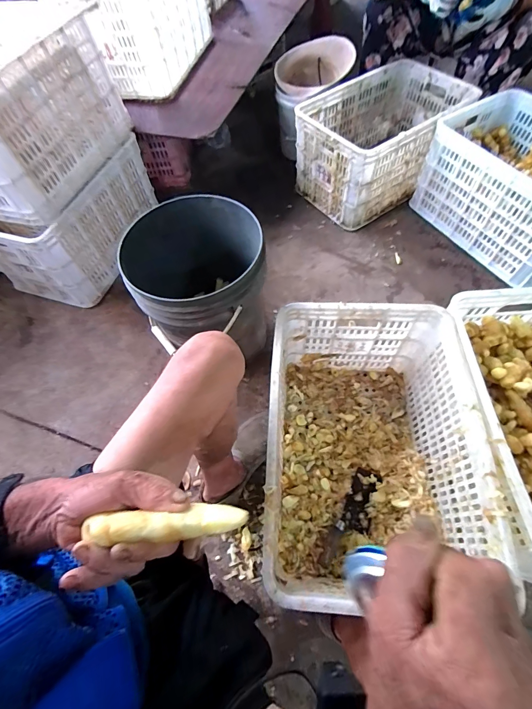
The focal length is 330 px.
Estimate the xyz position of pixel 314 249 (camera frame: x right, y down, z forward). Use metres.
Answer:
(0.173, -0.375, 1.171)

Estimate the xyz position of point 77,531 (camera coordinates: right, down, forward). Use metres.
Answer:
(-0.169, 0.158, 0.295)

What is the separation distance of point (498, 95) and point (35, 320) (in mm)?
1700

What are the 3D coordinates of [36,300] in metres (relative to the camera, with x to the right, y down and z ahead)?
(-0.784, -0.183, 1.125)

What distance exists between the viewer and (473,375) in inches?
24.39

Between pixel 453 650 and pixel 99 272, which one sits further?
pixel 99 272

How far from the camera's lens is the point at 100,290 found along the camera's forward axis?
3.626 ft

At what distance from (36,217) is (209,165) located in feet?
2.93

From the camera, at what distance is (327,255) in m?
1.16

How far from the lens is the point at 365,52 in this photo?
117.7cm

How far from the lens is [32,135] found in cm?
79.6

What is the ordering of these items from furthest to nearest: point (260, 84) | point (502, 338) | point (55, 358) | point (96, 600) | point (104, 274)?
point (260, 84)
point (104, 274)
point (55, 358)
point (502, 338)
point (96, 600)

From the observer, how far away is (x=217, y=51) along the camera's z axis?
132.2 cm

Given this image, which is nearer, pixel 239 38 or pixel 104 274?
pixel 104 274

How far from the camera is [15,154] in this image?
0.77 metres

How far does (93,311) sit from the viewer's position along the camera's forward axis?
3.621 feet

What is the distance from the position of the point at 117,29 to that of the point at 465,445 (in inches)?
58.90

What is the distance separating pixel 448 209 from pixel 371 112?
58.7cm

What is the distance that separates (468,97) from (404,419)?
1128 millimetres

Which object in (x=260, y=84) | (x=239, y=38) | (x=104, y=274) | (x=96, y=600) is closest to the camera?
(x=96, y=600)

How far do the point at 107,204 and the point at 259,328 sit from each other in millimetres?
669

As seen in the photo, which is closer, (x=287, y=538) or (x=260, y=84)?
(x=287, y=538)

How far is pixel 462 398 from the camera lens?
614 mm
